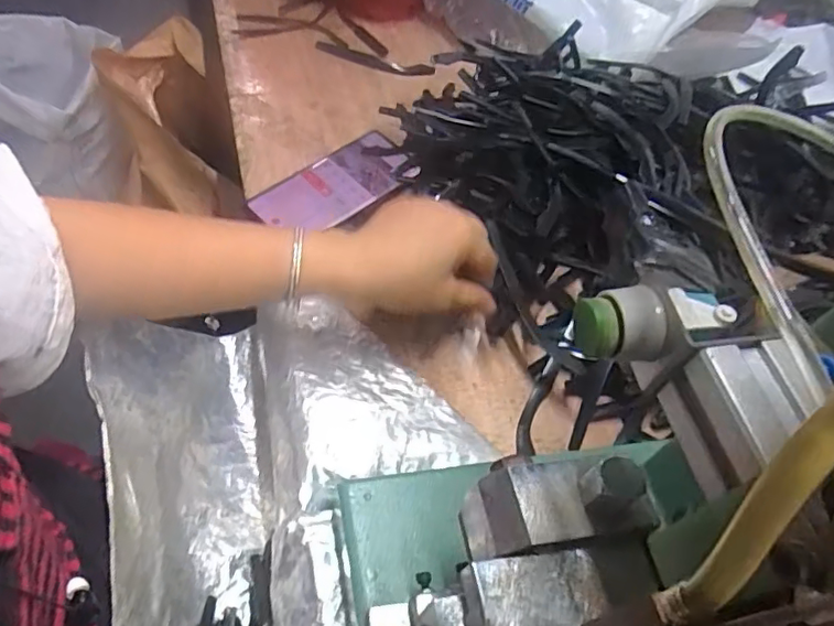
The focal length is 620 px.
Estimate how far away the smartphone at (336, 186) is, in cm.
60.5
